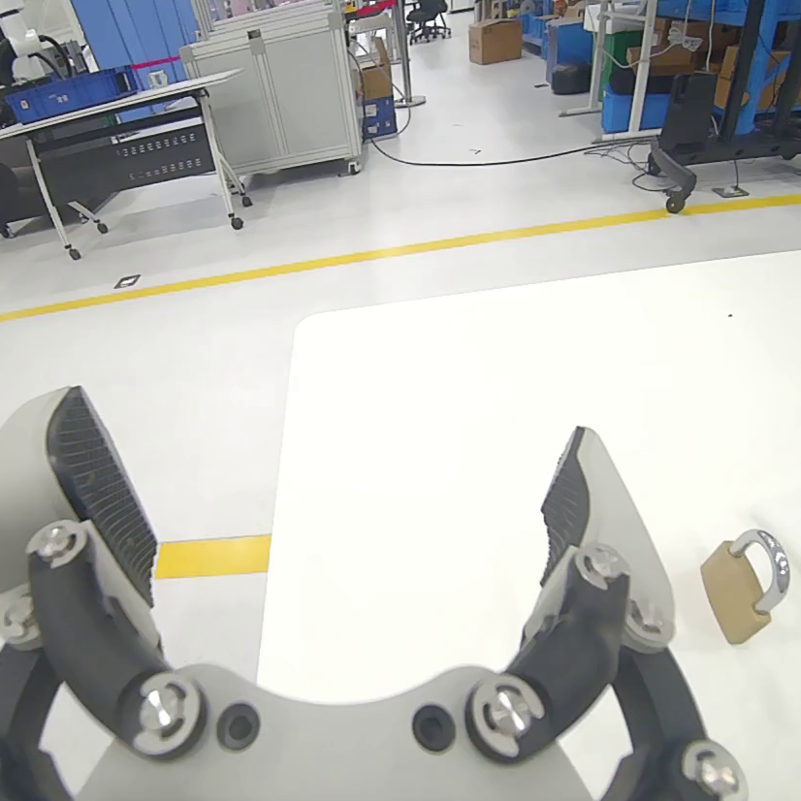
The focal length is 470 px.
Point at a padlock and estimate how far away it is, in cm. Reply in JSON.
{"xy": [740, 593], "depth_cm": 22.9}
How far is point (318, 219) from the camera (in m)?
2.525
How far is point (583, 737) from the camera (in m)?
0.223
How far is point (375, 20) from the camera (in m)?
3.338
